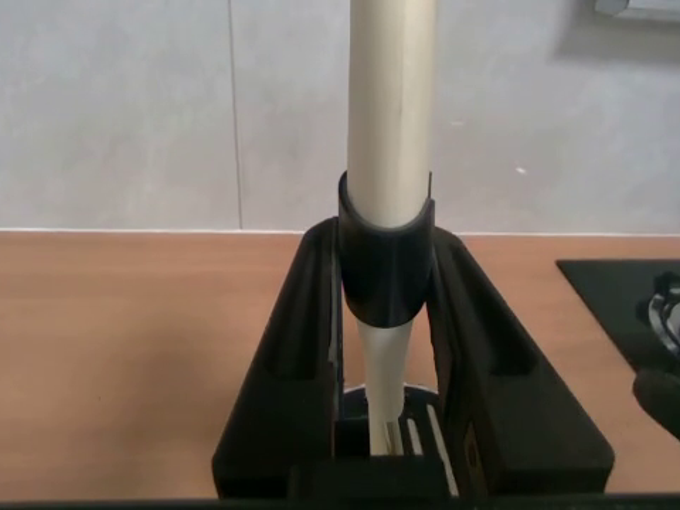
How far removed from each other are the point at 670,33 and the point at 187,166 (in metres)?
0.74

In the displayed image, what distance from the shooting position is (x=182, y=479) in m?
0.42

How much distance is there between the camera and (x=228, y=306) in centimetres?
59.5

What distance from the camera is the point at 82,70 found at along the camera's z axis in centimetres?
59.3

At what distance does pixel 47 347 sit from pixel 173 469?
8.39 inches

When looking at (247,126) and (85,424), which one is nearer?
(85,424)

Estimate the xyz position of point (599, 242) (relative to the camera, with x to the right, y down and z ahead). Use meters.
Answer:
(0.495, -0.023, 0.865)

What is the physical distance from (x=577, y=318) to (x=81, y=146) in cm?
76.2

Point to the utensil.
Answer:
(390, 99)

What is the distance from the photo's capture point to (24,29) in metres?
0.56

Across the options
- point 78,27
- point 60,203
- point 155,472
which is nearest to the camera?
point 155,472

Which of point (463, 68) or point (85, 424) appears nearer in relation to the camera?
point (85, 424)

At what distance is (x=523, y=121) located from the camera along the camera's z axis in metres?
0.72

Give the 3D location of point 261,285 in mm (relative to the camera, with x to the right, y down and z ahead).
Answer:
(-107, 42, 634)

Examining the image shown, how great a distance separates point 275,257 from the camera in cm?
68.5

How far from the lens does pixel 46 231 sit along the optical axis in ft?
2.19

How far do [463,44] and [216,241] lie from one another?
453mm

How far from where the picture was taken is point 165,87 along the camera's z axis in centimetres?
61.9
